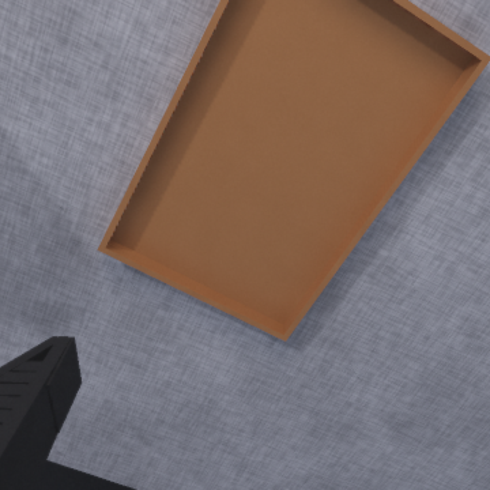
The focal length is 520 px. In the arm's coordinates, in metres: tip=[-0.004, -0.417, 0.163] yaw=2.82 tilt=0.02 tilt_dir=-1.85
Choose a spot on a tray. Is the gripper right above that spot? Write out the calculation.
Tray: pixel (286, 149)
Spot straight below the gripper: (278, 147)
Offset right in the picture ≈ 0.004 m
Offset up in the picture ≈ -0.001 m
Picture right, in the arm's axes = (cos(yaw), sin(yaw)) = (cos(2.82), sin(2.82)) = (-0.949, 0.316)
Picture up, in the arm's axes = (-sin(yaw), cos(yaw)) = (-0.316, -0.949)
Move = offset right × picture right + offset up × picture up = 0.004 × (-0.949, 0.316) + (-0.001) × (-0.316, -0.949) = (-0.003, 0.002) m
Target = tip + move = (-0.004, -0.417) + (-0.003, 0.002) = (-0.007, -0.415) m
Length of the move = √((-0.003)² + 0.002²) = 0.004 m
Lined up (within 0.02 m)? 0.004 < 0.02, so yes
